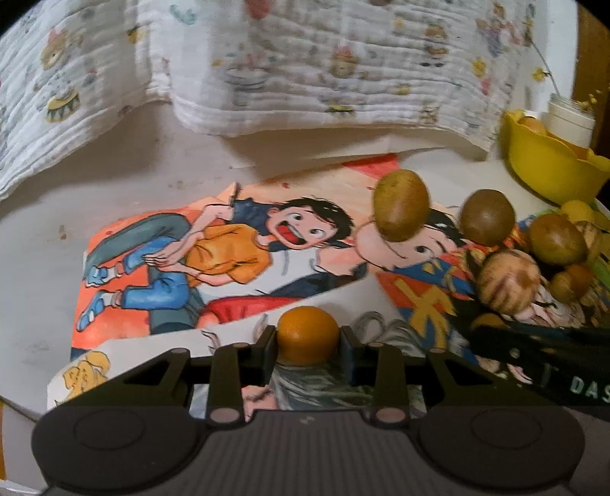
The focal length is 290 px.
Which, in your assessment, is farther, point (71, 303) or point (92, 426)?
point (71, 303)

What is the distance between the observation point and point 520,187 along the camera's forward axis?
329 mm

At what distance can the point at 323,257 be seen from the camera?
225mm

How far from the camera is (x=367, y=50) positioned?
20.2cm

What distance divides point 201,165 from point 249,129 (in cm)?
9.2

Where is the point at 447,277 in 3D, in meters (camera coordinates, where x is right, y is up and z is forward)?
(0.112, -0.010, 0.208)

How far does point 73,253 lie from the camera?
23.7 centimetres

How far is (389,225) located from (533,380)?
0.547 ft

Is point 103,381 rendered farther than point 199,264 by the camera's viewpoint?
No

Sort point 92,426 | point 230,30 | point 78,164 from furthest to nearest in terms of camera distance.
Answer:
point 78,164, point 230,30, point 92,426

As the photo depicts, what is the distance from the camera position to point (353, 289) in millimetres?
198

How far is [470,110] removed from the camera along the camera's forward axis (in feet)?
0.908

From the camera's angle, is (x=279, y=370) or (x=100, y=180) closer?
(x=279, y=370)

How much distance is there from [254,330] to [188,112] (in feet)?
0.502

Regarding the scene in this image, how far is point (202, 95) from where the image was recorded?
149 millimetres

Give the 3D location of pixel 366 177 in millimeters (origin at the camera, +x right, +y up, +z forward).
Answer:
(68, 100, 310)

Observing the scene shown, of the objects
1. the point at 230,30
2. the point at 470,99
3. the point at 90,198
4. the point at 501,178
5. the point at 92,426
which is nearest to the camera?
the point at 92,426

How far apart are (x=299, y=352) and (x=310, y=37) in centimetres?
22.8

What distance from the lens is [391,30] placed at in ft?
0.634

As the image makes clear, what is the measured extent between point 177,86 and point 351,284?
18.7 centimetres

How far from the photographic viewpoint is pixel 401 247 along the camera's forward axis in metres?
0.234

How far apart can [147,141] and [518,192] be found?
1.528 feet

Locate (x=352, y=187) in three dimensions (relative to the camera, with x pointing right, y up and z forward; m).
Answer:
(0.048, 0.085, 0.299)
